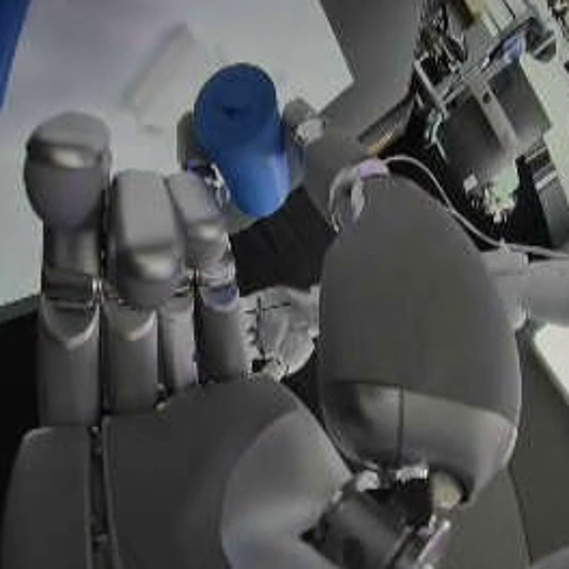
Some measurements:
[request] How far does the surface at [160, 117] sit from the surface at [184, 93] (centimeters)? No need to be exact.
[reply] 2 centimetres
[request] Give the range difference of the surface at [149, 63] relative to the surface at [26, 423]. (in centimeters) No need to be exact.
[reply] -18 centimetres
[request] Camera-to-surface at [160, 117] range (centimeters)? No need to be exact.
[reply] 17 centimetres
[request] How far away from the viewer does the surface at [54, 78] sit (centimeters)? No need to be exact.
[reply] 9 centimetres
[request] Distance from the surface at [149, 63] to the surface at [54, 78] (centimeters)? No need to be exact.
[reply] 5 centimetres
